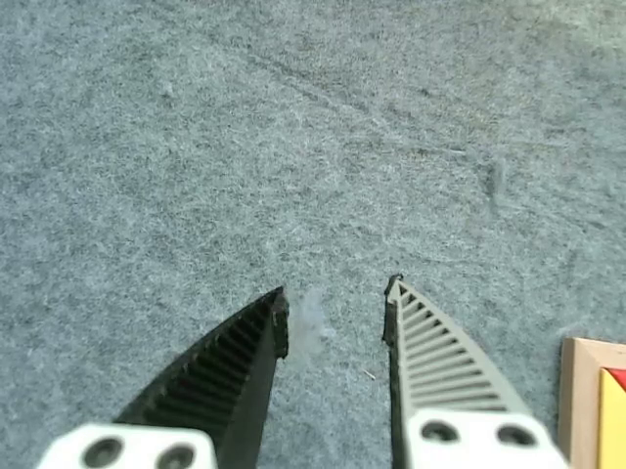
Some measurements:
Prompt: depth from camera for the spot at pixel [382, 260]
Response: 17.3 cm.

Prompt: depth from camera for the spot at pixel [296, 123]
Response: 18.5 cm.

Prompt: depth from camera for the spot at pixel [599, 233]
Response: 17.6 cm.

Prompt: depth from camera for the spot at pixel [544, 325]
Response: 16.8 cm.

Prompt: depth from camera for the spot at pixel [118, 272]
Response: 17.2 cm.

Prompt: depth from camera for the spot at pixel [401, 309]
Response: 11.9 cm.

